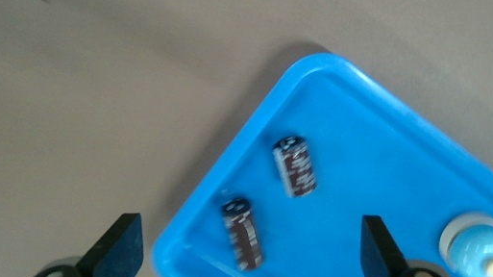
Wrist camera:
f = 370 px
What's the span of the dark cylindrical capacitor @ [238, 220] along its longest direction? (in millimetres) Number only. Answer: 66
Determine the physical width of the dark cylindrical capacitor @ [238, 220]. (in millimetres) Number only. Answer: 23
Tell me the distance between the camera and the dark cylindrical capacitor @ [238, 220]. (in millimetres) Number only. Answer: 330
